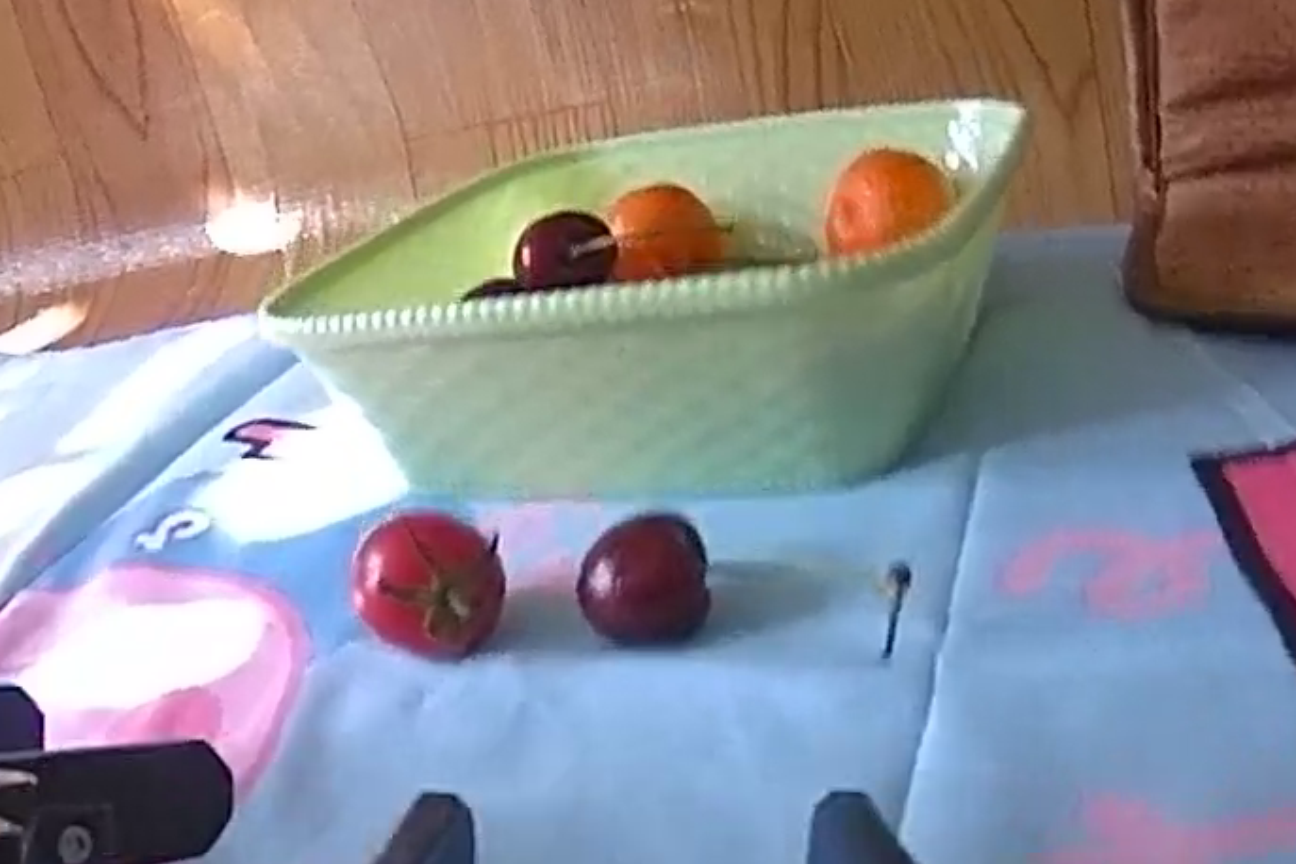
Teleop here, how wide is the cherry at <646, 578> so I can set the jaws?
25 millimetres.
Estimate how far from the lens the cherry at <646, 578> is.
255 millimetres.
